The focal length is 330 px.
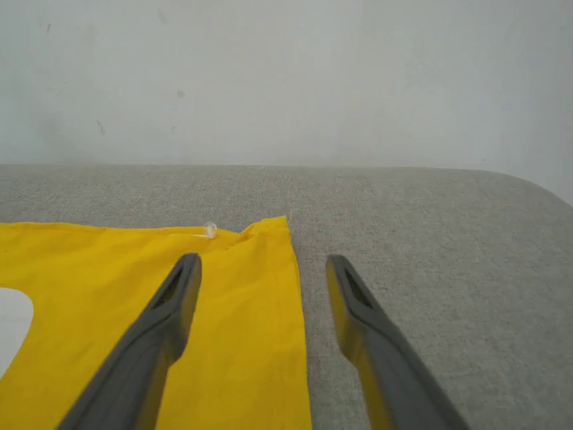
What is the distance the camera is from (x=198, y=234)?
0.743 feet

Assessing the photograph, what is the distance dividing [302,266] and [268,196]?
0.320 feet

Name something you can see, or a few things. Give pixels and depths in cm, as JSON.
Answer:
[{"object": "pale wall", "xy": [266, 70], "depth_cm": 42.3}]

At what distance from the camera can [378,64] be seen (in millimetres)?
423

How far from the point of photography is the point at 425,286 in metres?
0.213

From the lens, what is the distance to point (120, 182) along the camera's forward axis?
1.022 feet

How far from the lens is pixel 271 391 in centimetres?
14.4

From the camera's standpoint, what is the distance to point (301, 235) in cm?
25.0

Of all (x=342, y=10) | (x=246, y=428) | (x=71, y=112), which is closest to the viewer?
(x=246, y=428)

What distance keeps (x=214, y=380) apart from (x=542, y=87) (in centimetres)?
52.9

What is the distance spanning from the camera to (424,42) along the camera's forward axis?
16.09 inches

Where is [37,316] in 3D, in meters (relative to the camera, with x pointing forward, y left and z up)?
(0.166, 0.135, -0.055)

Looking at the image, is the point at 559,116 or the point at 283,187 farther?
the point at 559,116

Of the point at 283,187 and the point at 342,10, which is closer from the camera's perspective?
the point at 283,187

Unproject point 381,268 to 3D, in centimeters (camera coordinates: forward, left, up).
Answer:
(22.4, -6.3, -3.6)

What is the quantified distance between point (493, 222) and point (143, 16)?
43.3 centimetres

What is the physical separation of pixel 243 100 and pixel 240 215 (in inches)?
9.34

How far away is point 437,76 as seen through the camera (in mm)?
432
